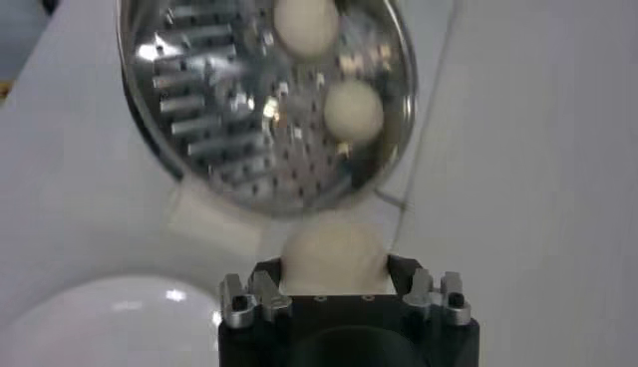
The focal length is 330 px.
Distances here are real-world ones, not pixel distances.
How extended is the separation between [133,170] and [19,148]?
0.395 feet

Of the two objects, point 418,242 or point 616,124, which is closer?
point 616,124

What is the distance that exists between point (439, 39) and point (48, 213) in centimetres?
75.6

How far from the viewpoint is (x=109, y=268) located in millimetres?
414

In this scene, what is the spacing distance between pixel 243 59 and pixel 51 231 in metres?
0.310

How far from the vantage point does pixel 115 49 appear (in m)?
0.441

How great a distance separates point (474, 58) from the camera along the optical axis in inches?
24.96

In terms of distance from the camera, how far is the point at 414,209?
0.629 meters

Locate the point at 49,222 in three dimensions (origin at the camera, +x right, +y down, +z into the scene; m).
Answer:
(-0.329, 0.040, 0.392)

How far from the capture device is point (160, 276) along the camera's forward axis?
0.429 metres

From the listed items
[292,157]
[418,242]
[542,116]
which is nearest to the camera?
[292,157]

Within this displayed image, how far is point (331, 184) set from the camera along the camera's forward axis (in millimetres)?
406

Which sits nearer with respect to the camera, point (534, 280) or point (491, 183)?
point (534, 280)

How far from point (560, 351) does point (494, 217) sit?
186mm

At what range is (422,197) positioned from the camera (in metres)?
0.625

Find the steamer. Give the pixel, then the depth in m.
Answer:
(214, 110), 0.350 m

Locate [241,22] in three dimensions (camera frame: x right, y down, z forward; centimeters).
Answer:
(-9.1, -18.9, 37.0)

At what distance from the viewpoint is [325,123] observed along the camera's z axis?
41.3cm
